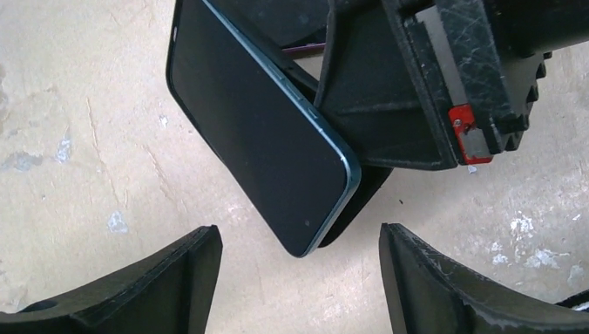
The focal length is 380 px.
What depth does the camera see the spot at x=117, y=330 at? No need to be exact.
About 0.07m.
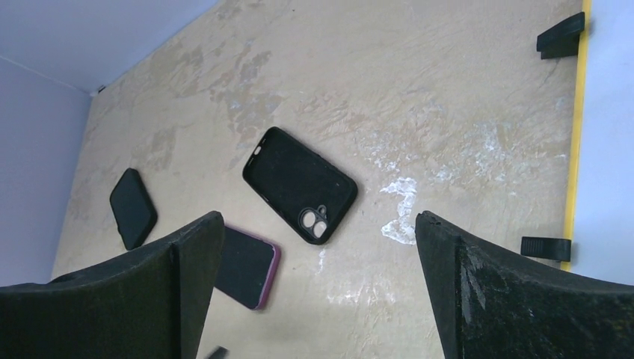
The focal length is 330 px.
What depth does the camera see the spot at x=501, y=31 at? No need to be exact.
About 0.27m.
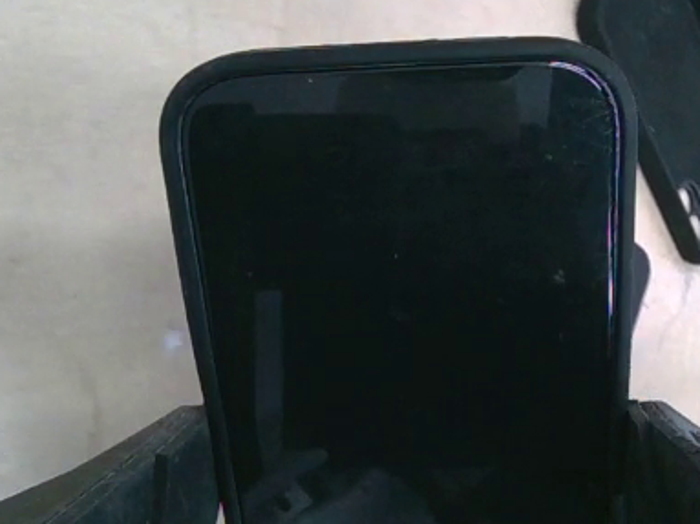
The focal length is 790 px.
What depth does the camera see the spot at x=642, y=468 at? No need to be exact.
About 0.13m.
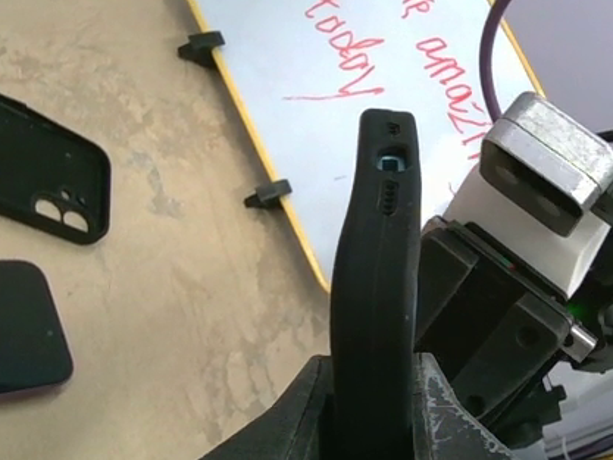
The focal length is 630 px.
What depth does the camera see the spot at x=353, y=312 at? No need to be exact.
About 0.09m.
